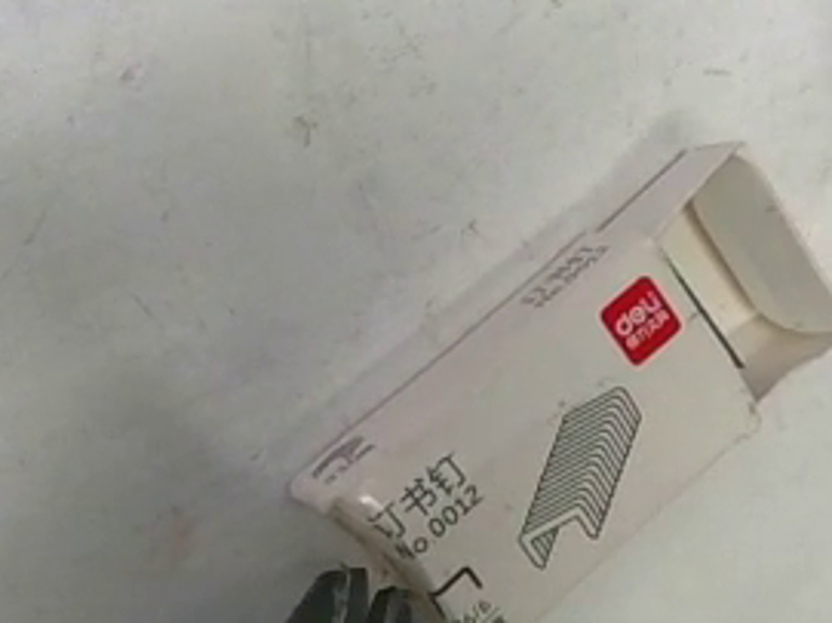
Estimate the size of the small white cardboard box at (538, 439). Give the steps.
Actual size ≈ 6.8 cm
Opposite edges: (390, 570), (786, 221)
Size in the image = √((786 − 390)² + (570 − 221)²) = 528 px
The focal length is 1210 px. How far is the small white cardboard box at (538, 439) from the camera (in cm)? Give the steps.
Depth = focal length × actual size ÷ size in the image = 1210 × 6.8 ÷ 528 = 15.6 cm
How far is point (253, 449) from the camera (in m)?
0.15
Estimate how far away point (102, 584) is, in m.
0.15
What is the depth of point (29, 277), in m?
0.14
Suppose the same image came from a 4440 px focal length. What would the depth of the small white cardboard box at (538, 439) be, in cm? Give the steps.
Depth = focal length × actual size ÷ size in the image = 4440 × 6.8 ÷ 528 = 57.2 cm
